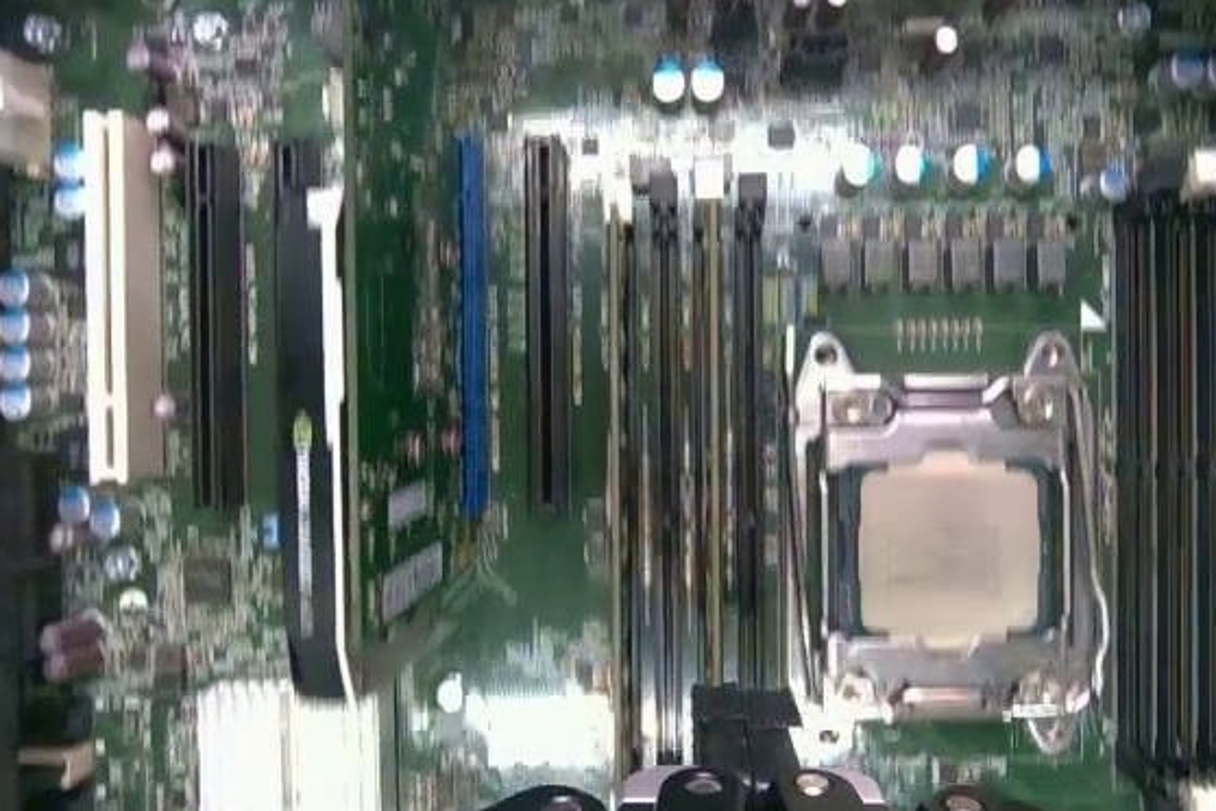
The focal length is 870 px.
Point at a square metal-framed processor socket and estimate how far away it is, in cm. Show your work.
Location: (946, 594)
Endpoints: (949, 376), (949, 716)
Span in pixels = 716 − 376 = 340 px
True span ≈ 8.3 cm
Distance from the camera = focal length × true span ÷ span in pixels = 870 × 8.3 ÷ 340 = 21.2 cm
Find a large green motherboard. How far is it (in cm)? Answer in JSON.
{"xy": [589, 273], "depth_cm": 21.2}
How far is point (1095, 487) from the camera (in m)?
0.213
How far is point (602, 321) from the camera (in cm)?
21.2
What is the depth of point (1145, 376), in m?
0.209
